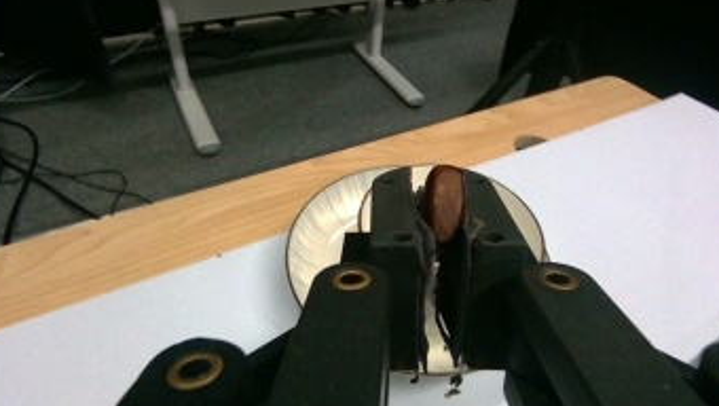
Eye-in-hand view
How far is the spoon near (445, 199) from me, looking through this camera (m)? Answer in JSON.
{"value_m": 0.09}
Does the saucer near (320, 235) lie beyond 0.2 metres of the camera? Answer in JSON.
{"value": true}
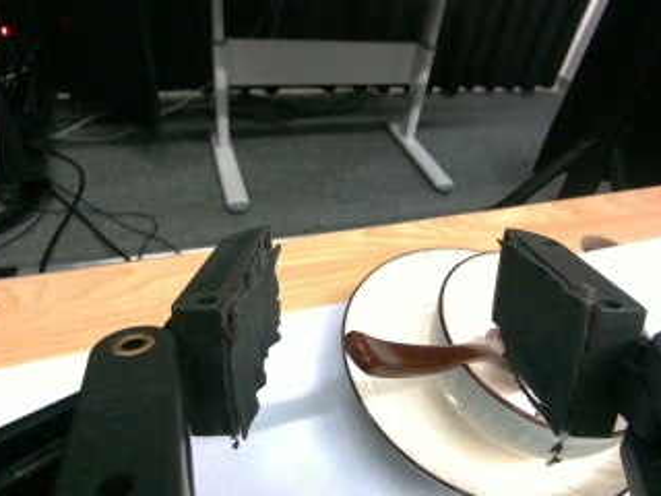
How far is the spot at (308, 151) from me, looking through this camera (m)? Answer in JSON.
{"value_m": 1.73}
Does the dark brown spoon near (418, 358) lie beyond 0.09 metres of the camera? Answer in JSON.
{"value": true}
